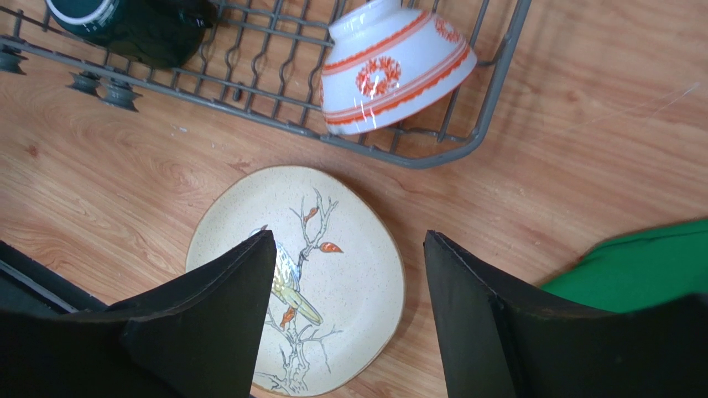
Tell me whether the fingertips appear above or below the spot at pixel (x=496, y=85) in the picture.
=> below
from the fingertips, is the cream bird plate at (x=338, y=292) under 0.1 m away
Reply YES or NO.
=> NO
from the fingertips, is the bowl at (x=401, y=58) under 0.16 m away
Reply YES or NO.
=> YES
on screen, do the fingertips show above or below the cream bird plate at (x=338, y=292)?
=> above
